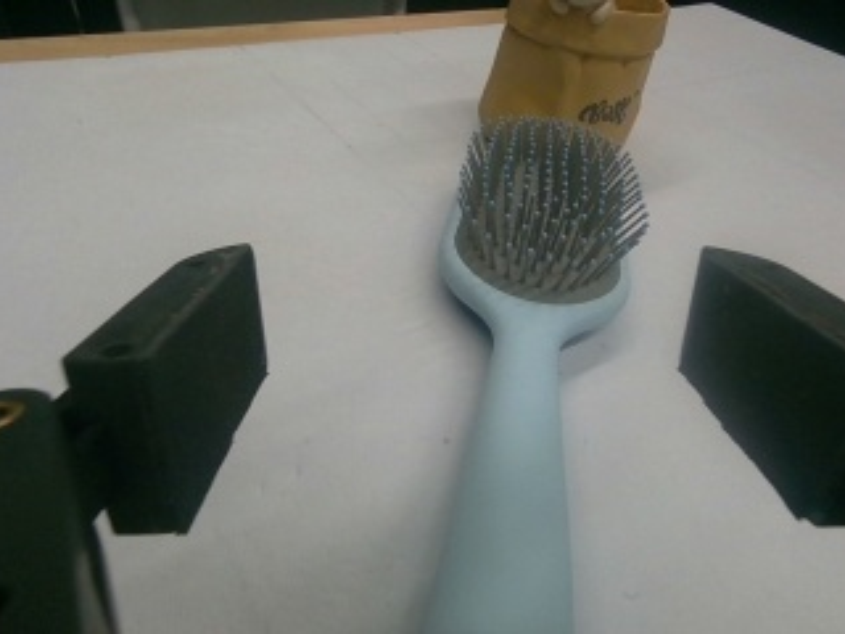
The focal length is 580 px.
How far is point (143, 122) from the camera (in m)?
0.283
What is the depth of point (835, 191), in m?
0.326
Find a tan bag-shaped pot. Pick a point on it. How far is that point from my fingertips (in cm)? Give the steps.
Where the fingertips would meet: at (472, 293), depth ≈ 10.8 cm
Tan bag-shaped pot: at (569, 72), depth ≈ 26.2 cm
Ahead = object depth − fingertip depth = 26.2 − 10.8 = 15.4 cm
Right of the fingertips ≈ 5.1 cm
Down from the fingertips ≈ -10.8 cm
Straight-line distance = √(ahead² + right² + down²) = √(15.4² + 5.1² + (-10.8)²) = 19.5 cm
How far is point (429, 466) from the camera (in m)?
0.161
